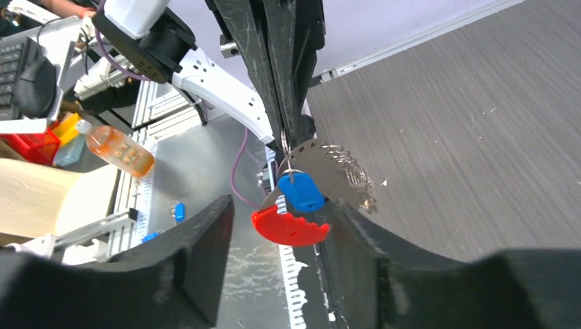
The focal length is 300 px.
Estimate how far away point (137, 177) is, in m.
0.835
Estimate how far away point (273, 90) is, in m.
0.174
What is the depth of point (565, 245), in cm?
41.8
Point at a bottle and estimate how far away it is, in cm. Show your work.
Pixel: (109, 143)
Opposite edges: (104, 160), (122, 132)
Size in pixels = sqrt((122 - 104)**2 + (160 - 132)**2) = 33 px
Real size ~ 8.1 cm
Distance = focal length * real size / size in pixels = 300 * 8.1 / 33 = 73.6 cm
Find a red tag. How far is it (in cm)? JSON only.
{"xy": [287, 229], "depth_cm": 23.0}
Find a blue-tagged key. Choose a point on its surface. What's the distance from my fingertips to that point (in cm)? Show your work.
Where the fingertips would meet: at (280, 204), depth ~ 14.9 cm
Blue-tagged key: at (297, 186), depth ~ 19.6 cm
Ahead = object depth - fingertip depth = 19.6 - 14.9 = 4.7 cm
Right of the fingertips ~ 1.0 cm
Down from the fingertips ~ -0.6 cm
Straight-line distance = sqrt(ahead**2 + right**2 + down**2) = sqrt(4.7**2 + 1.0**2 + (-0.6)**2) = 4.8 cm
